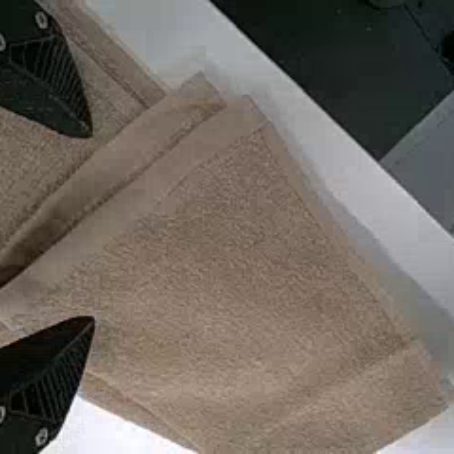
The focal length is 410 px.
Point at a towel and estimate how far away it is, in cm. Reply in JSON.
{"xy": [260, 356], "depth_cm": 27.0}
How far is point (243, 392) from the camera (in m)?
0.283
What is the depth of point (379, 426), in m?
0.321
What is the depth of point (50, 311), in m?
0.223
